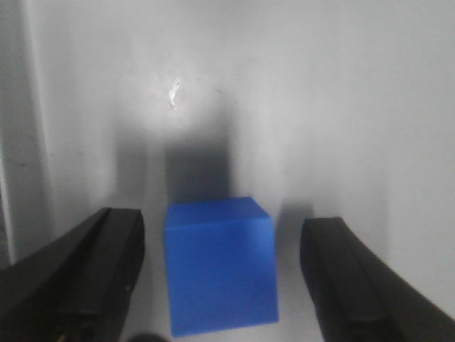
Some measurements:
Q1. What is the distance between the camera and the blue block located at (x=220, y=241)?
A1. Around 0.111 m.

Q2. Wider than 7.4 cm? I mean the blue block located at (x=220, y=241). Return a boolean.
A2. False

